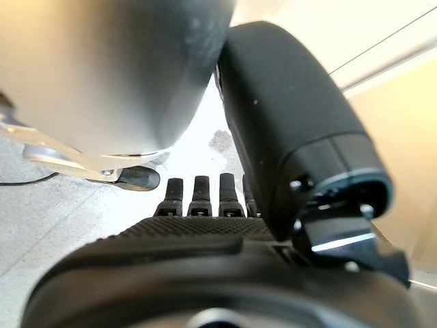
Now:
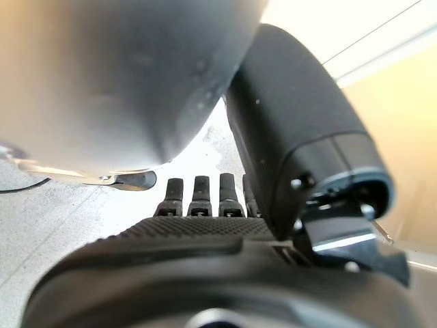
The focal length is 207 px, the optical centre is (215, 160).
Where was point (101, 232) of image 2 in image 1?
[102, 231]
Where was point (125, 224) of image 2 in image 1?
[126, 224]
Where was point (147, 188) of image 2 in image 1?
[151, 189]
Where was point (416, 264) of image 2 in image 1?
[429, 286]
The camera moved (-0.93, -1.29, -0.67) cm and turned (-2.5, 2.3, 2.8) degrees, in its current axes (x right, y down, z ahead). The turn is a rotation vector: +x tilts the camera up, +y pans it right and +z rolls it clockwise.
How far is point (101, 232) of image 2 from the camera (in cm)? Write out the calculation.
Same point in image 1: (102, 231)
Lens distortion: small
With the camera's turn undone = (102, 231) rotated by (2.5, -2.3, -2.8) degrees = (96, 228)
Shift in x = 96 − 101 = -5 px, too small to triangulate
Depth ≈ 51.7 cm
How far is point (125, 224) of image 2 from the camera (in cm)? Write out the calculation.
Same point in image 1: (126, 224)
Lens distortion: small
With the camera's turn undone = (126, 224) rotated by (2.5, -2.3, -2.8) degrees = (120, 220)
Shift in x = 120 − 125 = -5 px, too small to triangulate
Depth ≈ 53.1 cm
